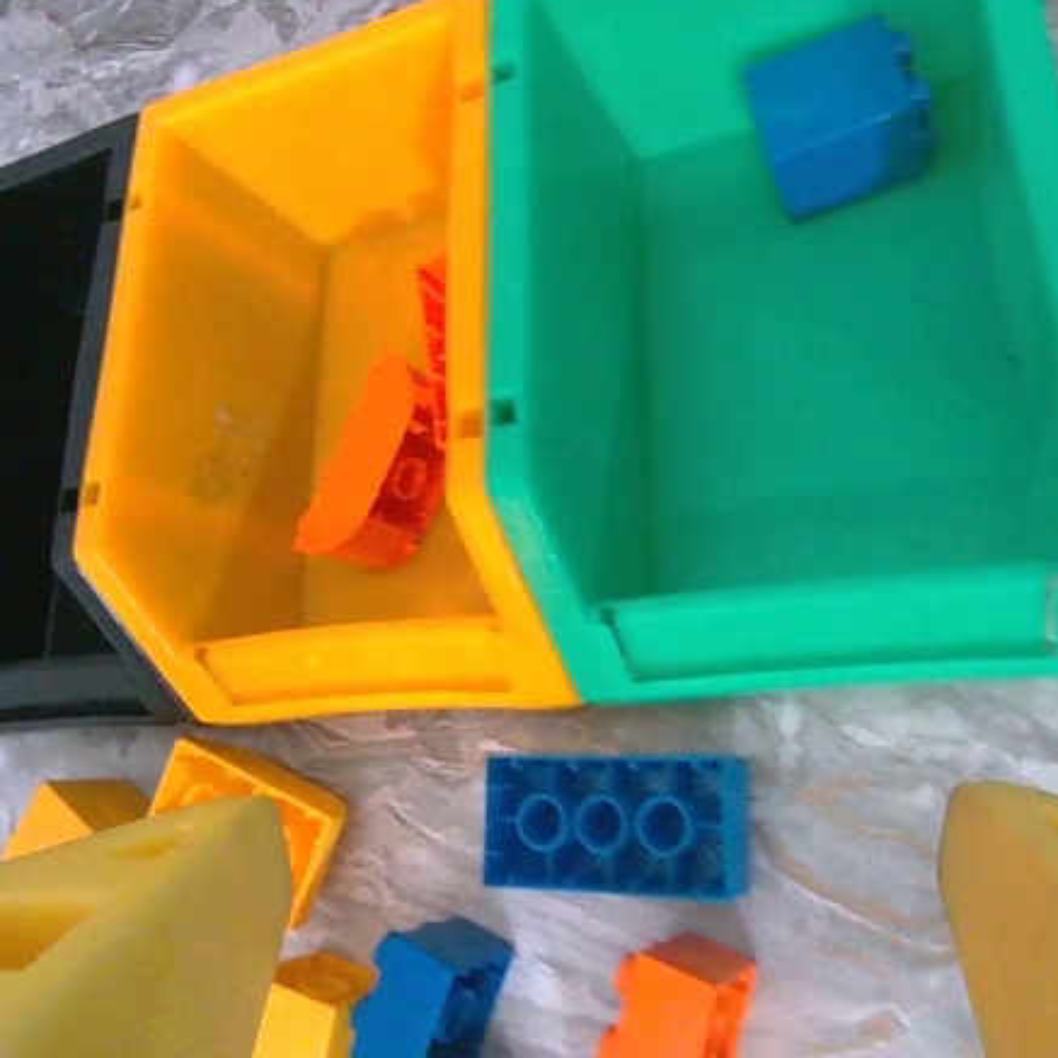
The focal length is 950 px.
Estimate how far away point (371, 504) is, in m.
0.264
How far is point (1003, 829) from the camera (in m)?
0.080
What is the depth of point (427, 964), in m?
0.226
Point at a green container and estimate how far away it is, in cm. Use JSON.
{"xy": [843, 623], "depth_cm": 19.8}
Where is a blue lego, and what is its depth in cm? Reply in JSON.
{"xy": [616, 821], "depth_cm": 23.4}
